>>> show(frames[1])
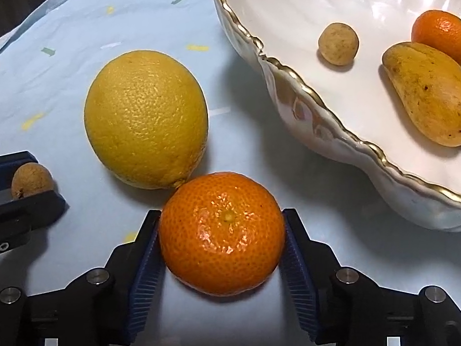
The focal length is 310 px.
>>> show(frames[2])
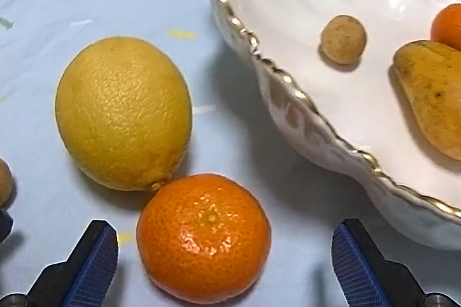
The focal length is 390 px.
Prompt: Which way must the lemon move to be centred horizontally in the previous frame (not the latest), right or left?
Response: right

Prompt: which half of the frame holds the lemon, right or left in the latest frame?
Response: left

